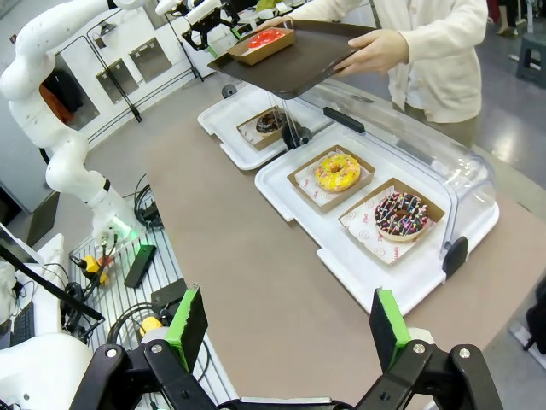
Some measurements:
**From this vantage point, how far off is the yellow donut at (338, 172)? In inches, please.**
24.2 inches.

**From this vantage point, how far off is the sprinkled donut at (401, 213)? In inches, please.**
19.4 inches.

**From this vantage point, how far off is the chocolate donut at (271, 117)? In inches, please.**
33.7 inches.

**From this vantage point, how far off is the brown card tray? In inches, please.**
22.0 inches.

